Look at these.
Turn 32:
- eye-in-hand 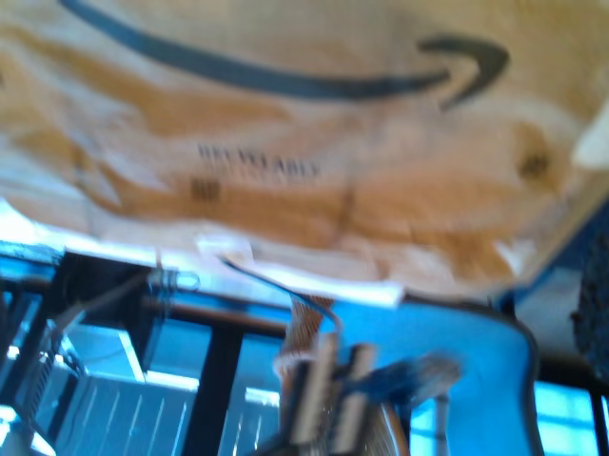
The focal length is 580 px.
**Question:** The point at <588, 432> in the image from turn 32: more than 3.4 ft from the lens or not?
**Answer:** Yes

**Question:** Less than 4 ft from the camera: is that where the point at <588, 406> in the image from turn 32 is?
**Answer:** No

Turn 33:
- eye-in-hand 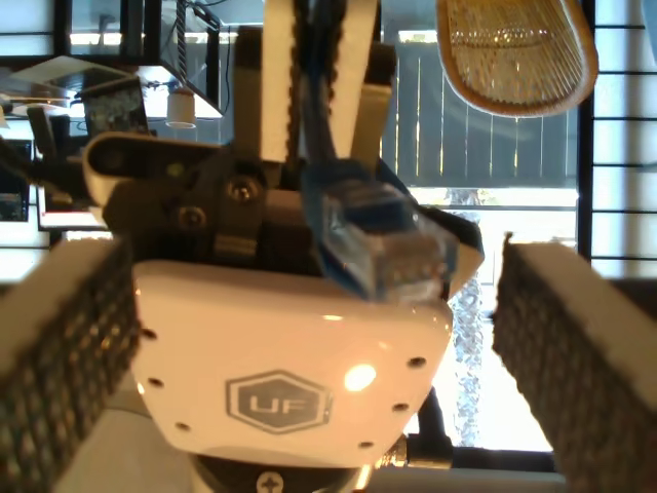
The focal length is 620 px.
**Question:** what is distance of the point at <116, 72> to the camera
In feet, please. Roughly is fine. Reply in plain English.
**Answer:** Maybe 5 ft.

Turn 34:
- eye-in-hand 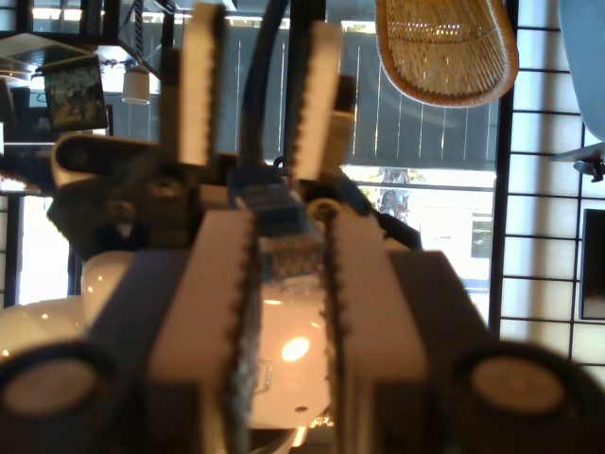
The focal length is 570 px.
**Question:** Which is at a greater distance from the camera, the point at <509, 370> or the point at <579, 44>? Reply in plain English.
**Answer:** The point at <579, 44>, I'd say.

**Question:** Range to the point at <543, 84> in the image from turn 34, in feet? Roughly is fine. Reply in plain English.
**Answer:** Roughly 7 ft from the viewpoint.

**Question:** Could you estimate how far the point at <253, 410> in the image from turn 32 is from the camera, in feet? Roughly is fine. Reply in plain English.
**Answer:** The camera is 8 ft from the point at <253, 410> in the image from turn 32.

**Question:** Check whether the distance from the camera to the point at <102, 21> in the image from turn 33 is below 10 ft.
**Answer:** Yes

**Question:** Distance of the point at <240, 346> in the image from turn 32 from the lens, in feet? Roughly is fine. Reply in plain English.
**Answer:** About 8 ft.

